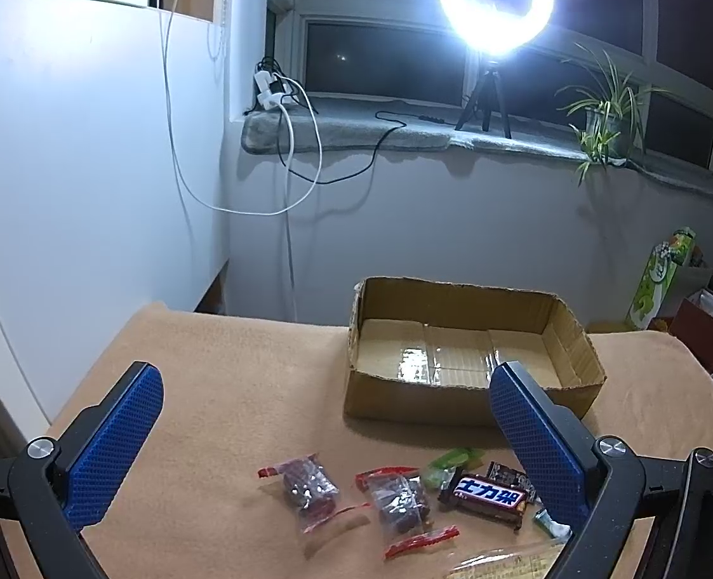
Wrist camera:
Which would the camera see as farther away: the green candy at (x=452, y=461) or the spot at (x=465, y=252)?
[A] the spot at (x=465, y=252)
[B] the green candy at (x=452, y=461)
A
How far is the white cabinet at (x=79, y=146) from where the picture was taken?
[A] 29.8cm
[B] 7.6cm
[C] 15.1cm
A
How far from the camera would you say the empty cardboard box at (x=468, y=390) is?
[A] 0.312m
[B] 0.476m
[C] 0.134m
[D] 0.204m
A
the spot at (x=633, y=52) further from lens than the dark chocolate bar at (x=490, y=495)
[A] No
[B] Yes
B
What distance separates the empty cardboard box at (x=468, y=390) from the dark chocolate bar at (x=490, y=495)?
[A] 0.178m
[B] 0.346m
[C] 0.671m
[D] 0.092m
D
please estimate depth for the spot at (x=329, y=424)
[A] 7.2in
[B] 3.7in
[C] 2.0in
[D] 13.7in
D
